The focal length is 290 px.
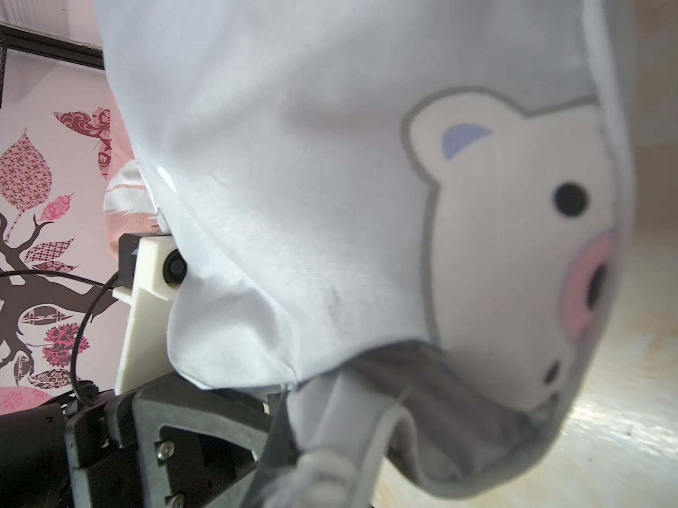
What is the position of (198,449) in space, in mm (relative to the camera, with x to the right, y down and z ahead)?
(-65, 84, 125)

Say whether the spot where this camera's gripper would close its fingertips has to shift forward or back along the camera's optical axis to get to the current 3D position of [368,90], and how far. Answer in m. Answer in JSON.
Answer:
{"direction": "back", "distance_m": 0.033}

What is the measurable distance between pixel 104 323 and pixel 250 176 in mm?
775

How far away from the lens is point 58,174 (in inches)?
22.56

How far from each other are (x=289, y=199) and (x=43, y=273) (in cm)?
78.9

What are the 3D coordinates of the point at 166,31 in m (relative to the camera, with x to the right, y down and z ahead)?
(-0.055, -0.066, 0.083)

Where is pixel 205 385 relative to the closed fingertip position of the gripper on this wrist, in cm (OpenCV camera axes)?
(-4.2, -0.1, 1.0)

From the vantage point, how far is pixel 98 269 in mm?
611

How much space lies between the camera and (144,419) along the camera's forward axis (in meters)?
0.114

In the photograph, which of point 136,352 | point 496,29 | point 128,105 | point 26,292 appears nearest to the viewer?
point 496,29

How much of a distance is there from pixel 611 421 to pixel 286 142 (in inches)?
6.65

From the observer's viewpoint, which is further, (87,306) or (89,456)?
(87,306)

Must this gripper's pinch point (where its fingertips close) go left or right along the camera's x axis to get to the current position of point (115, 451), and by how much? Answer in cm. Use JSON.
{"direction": "left", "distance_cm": 9.0}

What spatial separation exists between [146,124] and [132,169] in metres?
0.299

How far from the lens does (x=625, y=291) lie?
0.128m

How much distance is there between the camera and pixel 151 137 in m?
0.087

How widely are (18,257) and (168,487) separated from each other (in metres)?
0.731

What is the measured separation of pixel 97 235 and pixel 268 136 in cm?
78.2

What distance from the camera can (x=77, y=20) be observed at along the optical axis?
0.544m

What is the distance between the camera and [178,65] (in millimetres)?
81

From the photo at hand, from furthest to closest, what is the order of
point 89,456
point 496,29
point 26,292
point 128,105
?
point 26,292
point 89,456
point 128,105
point 496,29

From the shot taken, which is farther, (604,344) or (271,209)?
(604,344)

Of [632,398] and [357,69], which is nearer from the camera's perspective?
[357,69]

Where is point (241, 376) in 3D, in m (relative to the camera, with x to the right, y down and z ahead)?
(-0.034, 0.039, 0.095)

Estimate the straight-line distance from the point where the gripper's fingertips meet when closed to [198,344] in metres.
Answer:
0.045

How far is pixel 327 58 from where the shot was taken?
64mm

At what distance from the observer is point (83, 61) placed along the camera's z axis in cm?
60.0
